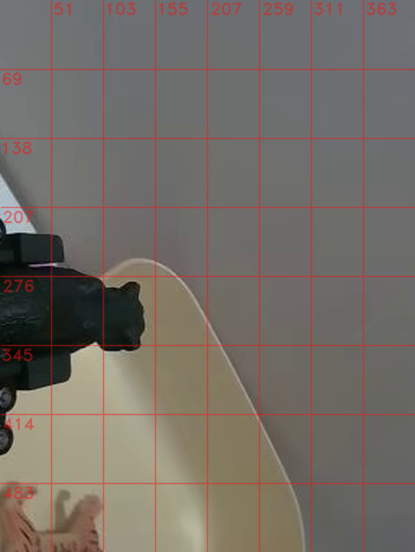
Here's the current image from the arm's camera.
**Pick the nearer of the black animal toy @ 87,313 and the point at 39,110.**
The black animal toy @ 87,313 is nearer.

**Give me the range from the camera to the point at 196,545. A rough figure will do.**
It's roughly 41 cm from the lens.

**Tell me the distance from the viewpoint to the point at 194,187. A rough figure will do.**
Depth: 31 cm.

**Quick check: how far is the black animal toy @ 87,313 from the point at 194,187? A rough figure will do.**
It comes to 15 cm.

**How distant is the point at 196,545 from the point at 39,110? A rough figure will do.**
Close to 32 cm.

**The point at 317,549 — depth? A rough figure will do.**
About 43 cm from the camera.

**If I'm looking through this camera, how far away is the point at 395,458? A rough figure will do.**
About 36 cm from the camera.

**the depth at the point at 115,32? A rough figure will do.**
It's roughly 28 cm from the lens.

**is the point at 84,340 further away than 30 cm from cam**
No

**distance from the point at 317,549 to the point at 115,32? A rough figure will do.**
About 38 cm apart.

